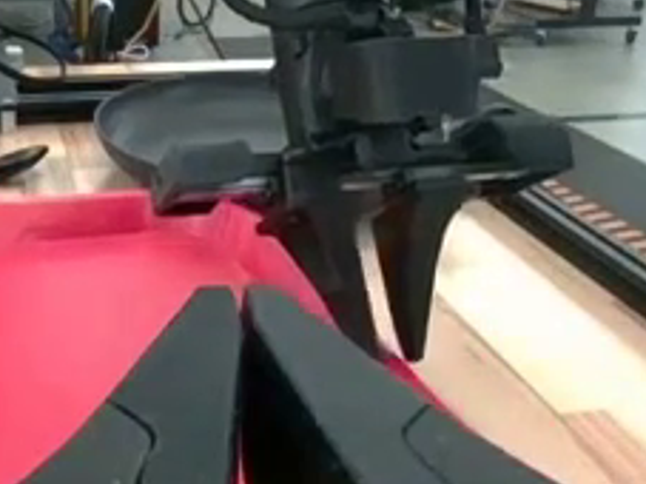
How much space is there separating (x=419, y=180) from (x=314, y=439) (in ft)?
1.06

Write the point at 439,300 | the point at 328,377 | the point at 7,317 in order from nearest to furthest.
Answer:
the point at 328,377 < the point at 7,317 < the point at 439,300

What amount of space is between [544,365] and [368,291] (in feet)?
0.31

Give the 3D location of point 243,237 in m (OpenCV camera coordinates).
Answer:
(-0.045, -0.002, 0.512)

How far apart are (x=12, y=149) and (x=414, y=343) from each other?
14.70 inches

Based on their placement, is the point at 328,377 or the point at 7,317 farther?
the point at 7,317

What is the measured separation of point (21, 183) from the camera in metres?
0.60

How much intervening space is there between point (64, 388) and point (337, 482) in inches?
13.43

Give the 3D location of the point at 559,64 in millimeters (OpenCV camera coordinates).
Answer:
(950, -740, 4030)

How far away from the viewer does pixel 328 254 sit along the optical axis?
0.40 metres

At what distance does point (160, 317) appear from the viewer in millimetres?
451

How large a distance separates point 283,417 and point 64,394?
1.069 feet

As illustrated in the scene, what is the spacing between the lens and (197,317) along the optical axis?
0.10 metres

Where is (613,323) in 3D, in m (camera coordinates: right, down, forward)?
(0.138, 0.039, 0.493)

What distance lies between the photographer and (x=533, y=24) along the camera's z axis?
4455 mm

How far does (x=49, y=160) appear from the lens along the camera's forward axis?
63.9 cm

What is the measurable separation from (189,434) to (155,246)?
0.46 m

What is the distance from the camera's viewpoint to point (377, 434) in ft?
0.24

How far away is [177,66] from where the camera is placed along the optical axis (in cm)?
78.2

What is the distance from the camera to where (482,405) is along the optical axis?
0.42 metres

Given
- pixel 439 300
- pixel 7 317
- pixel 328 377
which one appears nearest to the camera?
pixel 328 377
